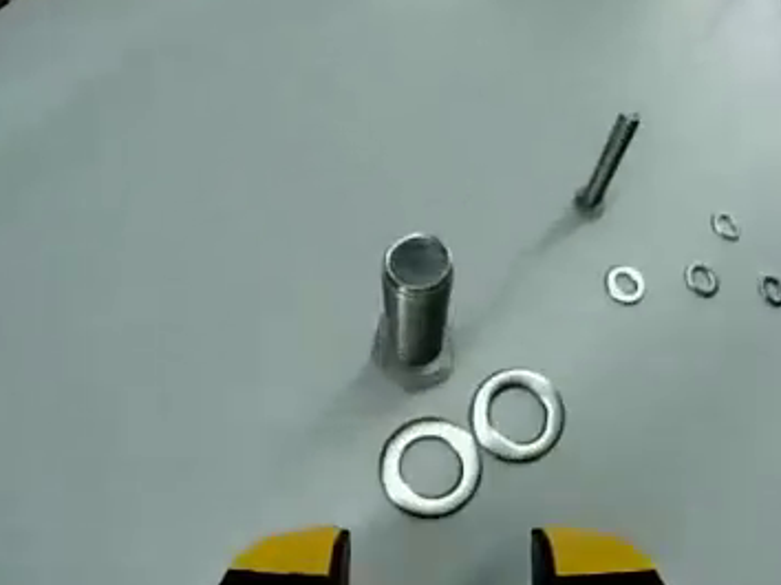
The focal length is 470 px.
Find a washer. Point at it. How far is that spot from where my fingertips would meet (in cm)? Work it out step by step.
Where the fingertips would meet: pixel (425, 505), depth ≈ 12.4 cm
Washer: pixel (415, 431), depth ≈ 16.8 cm
Ahead = object depth - fingertip depth = 16.8 - 12.4 = 4.4 cm
Right of the fingertips ≈ -0.4 cm
Down from the fingertips ≈ -1.2 cm
Distance = √(ahead² + right² + down²) = √(4.4² + (-0.4)² + (-1.2)²) = 4.6 cm
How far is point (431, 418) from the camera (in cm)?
17.1
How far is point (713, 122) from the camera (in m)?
0.258
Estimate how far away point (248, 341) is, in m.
0.180
